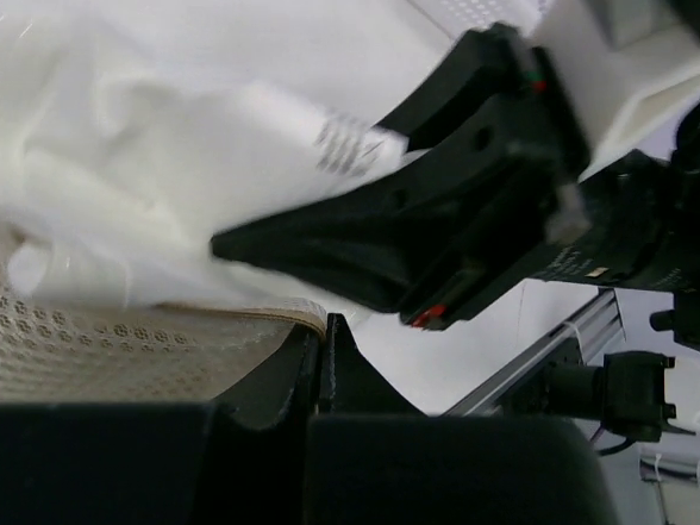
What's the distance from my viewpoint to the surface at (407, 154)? Approx. 15.7 cm.
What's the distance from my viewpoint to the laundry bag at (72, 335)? Approx. 19.4 cm.
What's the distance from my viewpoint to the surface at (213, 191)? Approx. 16.1 cm.
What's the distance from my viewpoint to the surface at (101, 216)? Approx. 16.5 cm.
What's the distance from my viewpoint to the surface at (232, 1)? Approx. 33.4 cm.
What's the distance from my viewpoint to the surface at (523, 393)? Approx. 52.5 cm.
